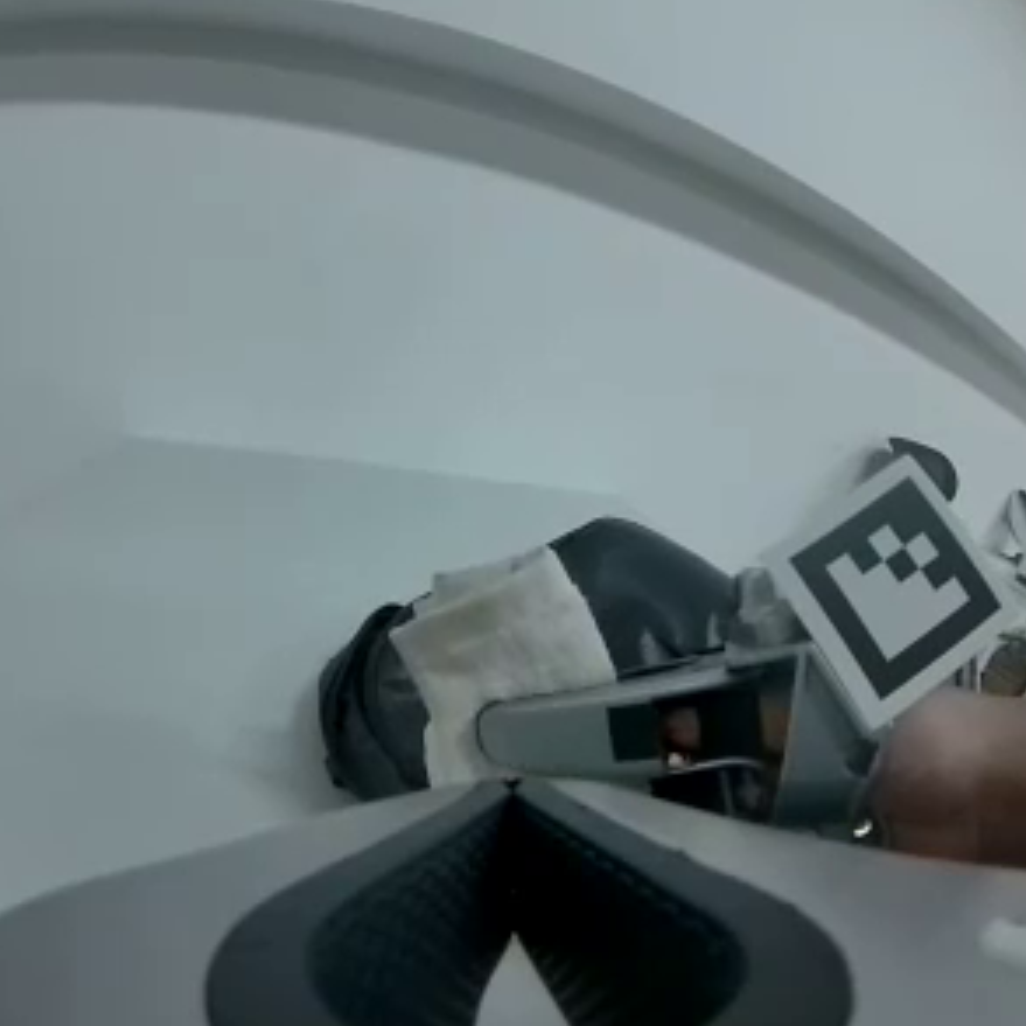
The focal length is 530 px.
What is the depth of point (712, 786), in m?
0.180
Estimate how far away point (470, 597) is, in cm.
21.2
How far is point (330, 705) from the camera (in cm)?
32.7
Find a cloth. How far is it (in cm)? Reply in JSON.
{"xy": [505, 628], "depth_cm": 21.0}
